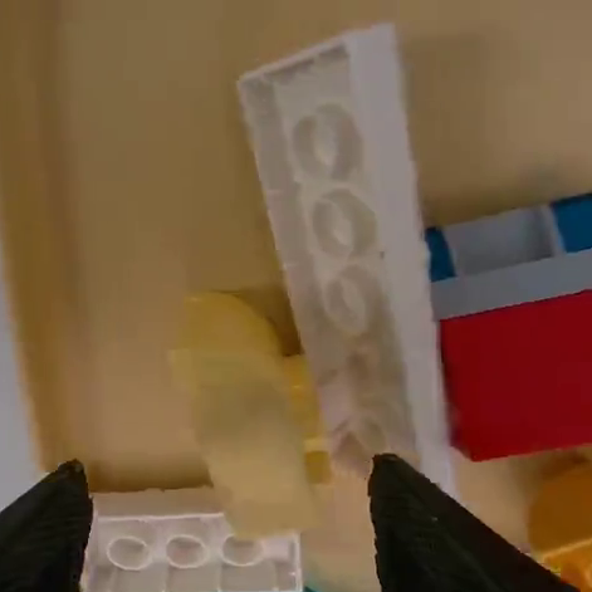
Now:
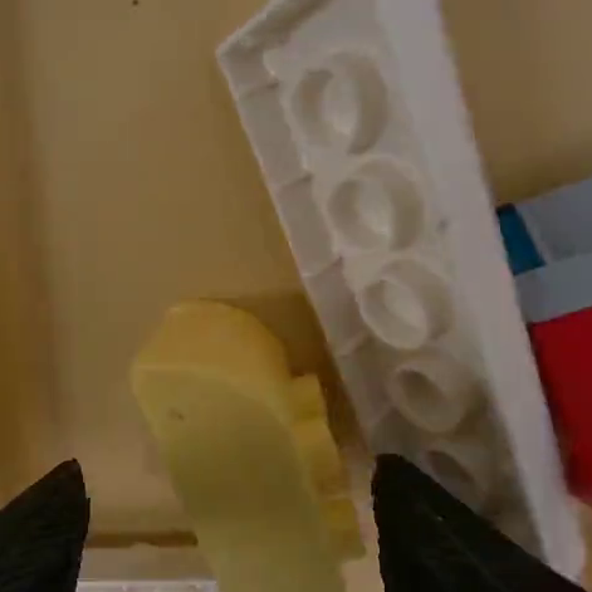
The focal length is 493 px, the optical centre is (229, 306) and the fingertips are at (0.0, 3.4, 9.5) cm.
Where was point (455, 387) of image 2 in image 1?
[381, 366]
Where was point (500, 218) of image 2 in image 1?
[429, 239]
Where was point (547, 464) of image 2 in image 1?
[435, 421]
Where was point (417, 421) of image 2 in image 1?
[354, 388]
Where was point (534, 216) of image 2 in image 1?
[455, 239]
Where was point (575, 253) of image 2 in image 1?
[479, 272]
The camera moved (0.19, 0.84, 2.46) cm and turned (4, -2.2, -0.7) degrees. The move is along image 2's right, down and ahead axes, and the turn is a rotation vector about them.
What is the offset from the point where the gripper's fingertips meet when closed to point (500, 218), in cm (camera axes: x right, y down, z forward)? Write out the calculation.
Same point in image 1: (429, 239)
Lens distortion: small
Corrected for the turn = (429, 239) rotated by (-4, 2.2, 0.7) degrees = (451, 276)
Parallax in y = 276 - 218 = 58 px
Pixels from centre = 276 - 306 = -30 px
Depth = (focal length × move down - pixels from centre × move ahead) / parallax = (493 × 0.84 - (-30) × 2.46) / 58 = (414.12 - (-73.8)) / 58 = 487.92 / 58 = 8.4 cm
Right of the camera = (x - centre x) × depth / focal length = (500 - 229) × 8.4 / 493 = 4.6 cm
Down from the camera = (y - centre y) × depth / focal length = (218 - 306) × 8.4 / 493 = -1.5 cm
From the fingertips = (right, down, depth) - fingertips = (4.6, -1.5, 8.4) - (0.0, 3.4, 9.5) = (4.6, -4.9, -1.1) cm
Between the fingers? no
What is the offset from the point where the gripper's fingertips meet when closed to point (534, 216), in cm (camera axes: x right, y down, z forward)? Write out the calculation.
Same point in image 1: (455, 239)
Lens distortion: small
Corrected for the turn = (455, 239) rotated by (-4, 2.2, 0.7) degrees = (477, 276)
Parallax in y = 276 - 216 = 60 px
Pixels from centre = 276 - 306 = -30 px
Depth = (focal length × move down - pixels from centre × move ahead) / parallax = (493 × 0.84 - (-30) × 2.46) / 60 = (414.12 - (-73.8)) / 60 = 487.92 / 60 = 8.1 cm
Right of the camera = (x - centre x) × depth / focal length = (534 - 229) × 8.1 / 493 = 5.0 cm
Down from the camera = (y - centre y) × depth / focal length = (216 - 306) × 8.1 / 493 = -1.5 cm
From the fingertips = (right, down, depth) - fingertips = (5.0, -1.5, 8.1) - (0.0, 3.4, 9.5) = (5.0, -4.9, -1.4) cm
Between the fingers? no
